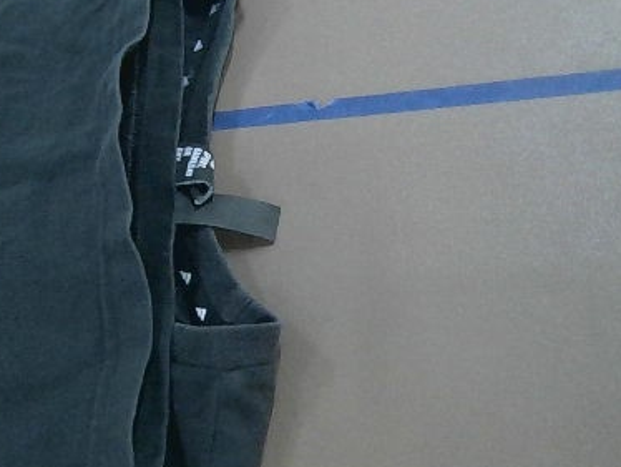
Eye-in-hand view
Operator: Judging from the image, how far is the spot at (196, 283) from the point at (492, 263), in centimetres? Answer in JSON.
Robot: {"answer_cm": 11.4}
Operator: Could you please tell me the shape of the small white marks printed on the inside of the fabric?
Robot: Roughly triangular
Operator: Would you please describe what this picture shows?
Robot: Dark grey-green fabric, apparently folded clothing with a small fabric strip sticking out, lies on the left of a beige surface crossed by a strip of blue tape.
